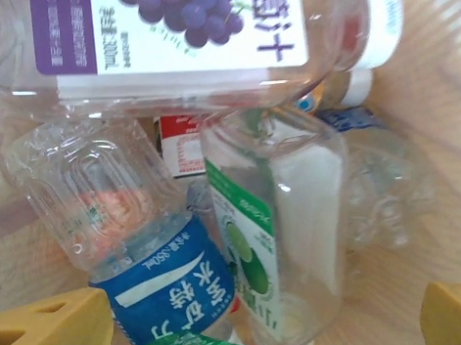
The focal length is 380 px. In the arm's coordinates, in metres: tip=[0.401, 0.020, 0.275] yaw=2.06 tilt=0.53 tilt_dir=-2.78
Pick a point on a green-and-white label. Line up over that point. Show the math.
Green-and-white label: pixel (253, 250)
Going straight down, the gripper lands at: (248, 249)
Gap right in the image ≈ 0.003 m
Gap up in the image ≈ -0.001 m
Image right, in the arm's axes = (cos(yaw), sin(yaw)) = (cos(2.06), sin(2.06)) = (-0.470, 0.883)
Image up, in the arm's axes = (-sin(yaw), cos(yaw)) = (-0.883, -0.470)
Move = gap right × image right + gap up × image up = 0.003 × (-0.470, 0.883) + (-0.001) × (-0.883, -0.470) = (-0.001, 0.003) m
Target = tip + move = (0.401, 0.020) + (-0.001, 0.003) = (0.400, 0.023) m
Length of the move = √((-0.001)² + 0.003²) = 0.003 m
Lined up to begin with (within 0.02 m)? 0.003 < 0.02, so yes
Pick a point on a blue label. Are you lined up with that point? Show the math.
Blue label: pixel (150, 267)
Going straight down, the gripper lands at: (248, 249)
Gap right in the image ≈ -0.040 m
Gap up in the image ≈ -0.006 m
Image right, in the arm's axes = (cos(yaw), sin(yaw)) = (cos(2.06), sin(2.06)) = (-0.470, 0.883)
Image up, in the arm's axes = (-sin(yaw), cos(yaw)) = (-0.883, -0.470)
Move = gap right × image right + gap up × image up = -0.040 × (-0.470, 0.883) + (-0.006) × (-0.883, -0.470) = (0.024, -0.033) m
Target = tip + move = (0.401, 0.020) + (0.024, -0.033) = (0.425, -0.013) m
Length of the move = √(0.024² + (-0.033)²) = 0.041 m
Lined up (within 0.02 m)? 0.041 ≥ 0.02, so no
